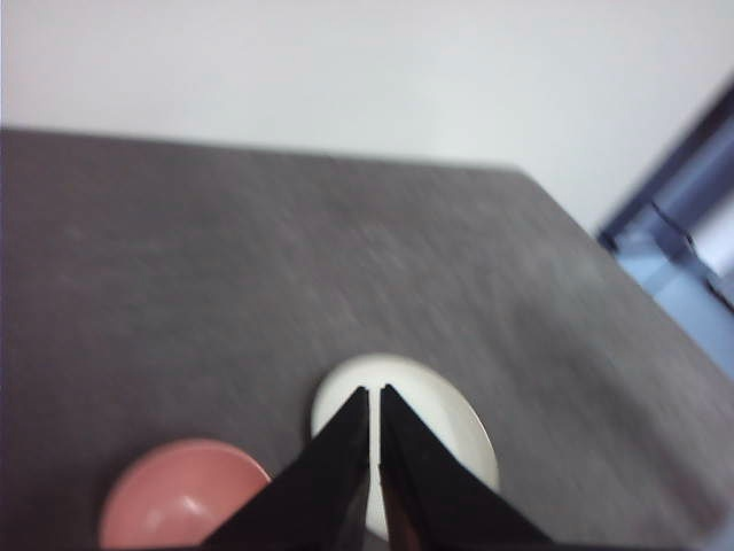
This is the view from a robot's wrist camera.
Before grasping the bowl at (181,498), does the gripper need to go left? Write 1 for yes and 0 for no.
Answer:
1
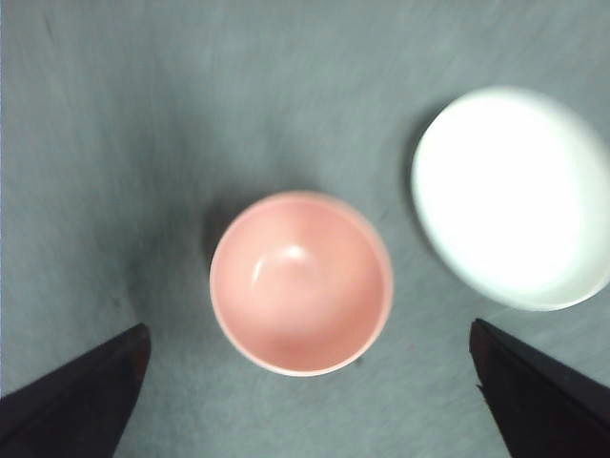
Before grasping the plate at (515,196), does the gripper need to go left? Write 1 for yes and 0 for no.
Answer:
0
